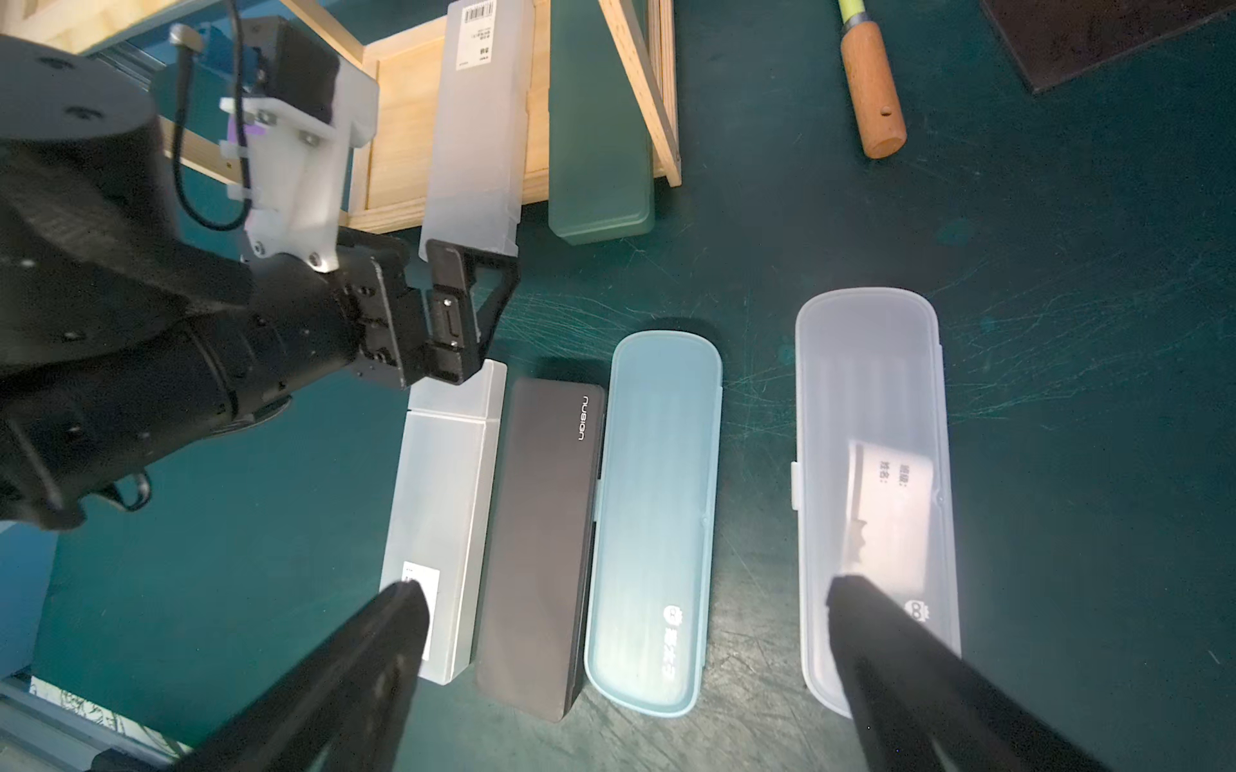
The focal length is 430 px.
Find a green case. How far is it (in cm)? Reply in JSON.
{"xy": [599, 135], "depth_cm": 29.2}
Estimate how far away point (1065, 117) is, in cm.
25.0
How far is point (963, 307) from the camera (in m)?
0.25
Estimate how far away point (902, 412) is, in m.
0.24
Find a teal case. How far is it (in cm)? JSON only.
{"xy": [663, 419], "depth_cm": 28.3}
